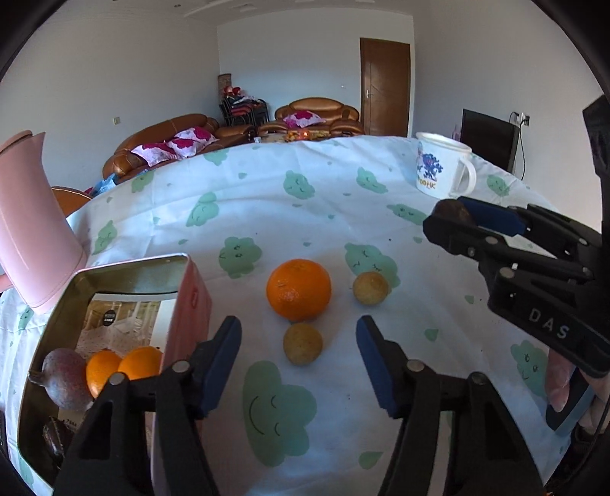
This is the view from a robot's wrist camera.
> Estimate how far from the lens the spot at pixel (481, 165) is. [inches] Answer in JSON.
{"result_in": 13.6}
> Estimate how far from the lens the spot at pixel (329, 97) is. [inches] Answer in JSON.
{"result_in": 128.8}
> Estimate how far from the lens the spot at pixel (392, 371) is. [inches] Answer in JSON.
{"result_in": 2.7}
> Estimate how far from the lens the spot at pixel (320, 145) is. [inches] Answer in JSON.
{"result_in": 14.5}
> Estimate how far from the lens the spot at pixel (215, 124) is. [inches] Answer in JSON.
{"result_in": 119.1}
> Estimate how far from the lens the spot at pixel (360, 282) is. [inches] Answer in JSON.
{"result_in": 6.6}
